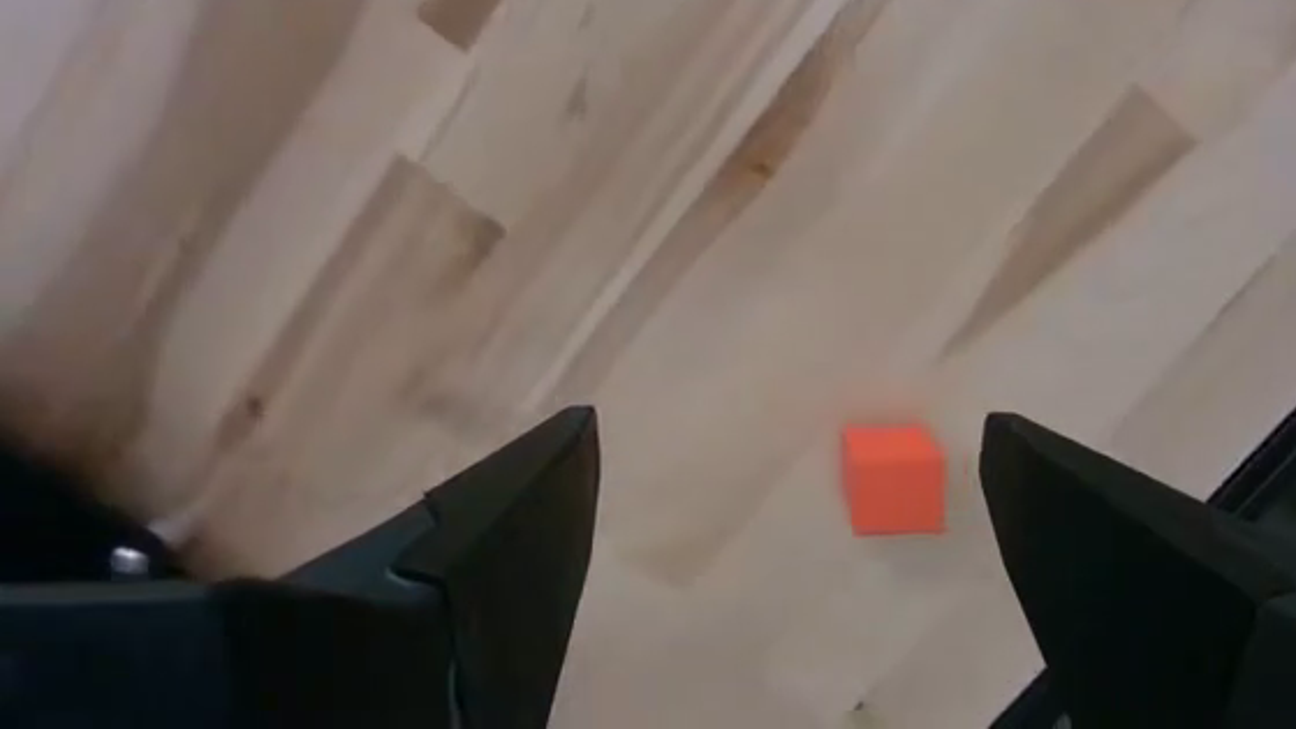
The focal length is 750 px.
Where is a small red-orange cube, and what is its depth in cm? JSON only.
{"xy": [892, 477], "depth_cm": 24.8}
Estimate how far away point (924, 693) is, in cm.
30.6
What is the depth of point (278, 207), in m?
0.248
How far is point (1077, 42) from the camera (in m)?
0.249
